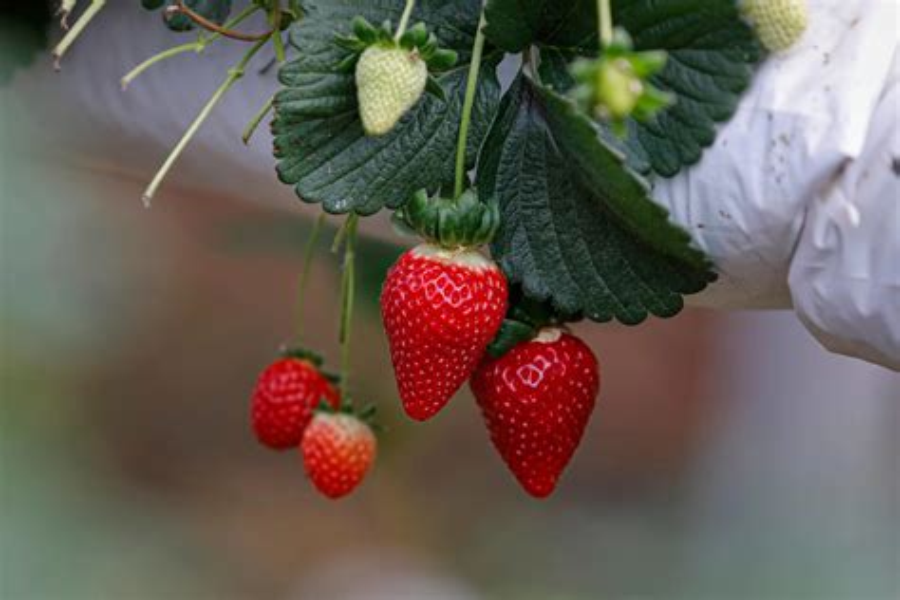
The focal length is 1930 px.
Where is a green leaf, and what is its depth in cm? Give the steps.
Location: (580, 215)
Endpoints: (498, 116), (663, 316)
Size in the image = √((663 - 498)² + (316 - 116)²) = 259 px
True size ≈ 6.3 cm
Distance from the camera = focal length · true size / size in the image = 1930 · 6.3 / 259 = 46.9 cm
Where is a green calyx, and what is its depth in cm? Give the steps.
Location: (403, 42)
Endpoints: (335, 37), (456, 56)
Size in the image = √((456 - 335)² + (56 - 37)²) = 122 px
True size ≈ 2.9 cm
Distance from the camera = focal length · true size / size in the image = 1930 · 2.9 / 122 = 45.9 cm
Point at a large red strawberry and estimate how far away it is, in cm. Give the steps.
Location: (443, 302)
Endpoints: (422, 420), (464, 194)
Size in the image = √((464 - 422)² + (420 - 194)²) = 230 px
True size ≈ 5.7 cm
Distance from the camera = focal length · true size / size in the image = 1930 · 5.7 / 230 = 47.8 cm
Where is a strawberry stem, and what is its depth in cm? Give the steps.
Location: (346, 300)
Endpoints: (344, 395), (352, 213)
Size in the image = √((352 - 344)² + (395 - 213)²) = 182 px
True size ≈ 5.5 cm
Distance from the camera = focal length · true size / size in the image = 1930 · 5.5 / 182 = 58.3 cm
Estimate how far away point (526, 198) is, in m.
0.476
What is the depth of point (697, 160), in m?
0.452
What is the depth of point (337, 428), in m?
0.602
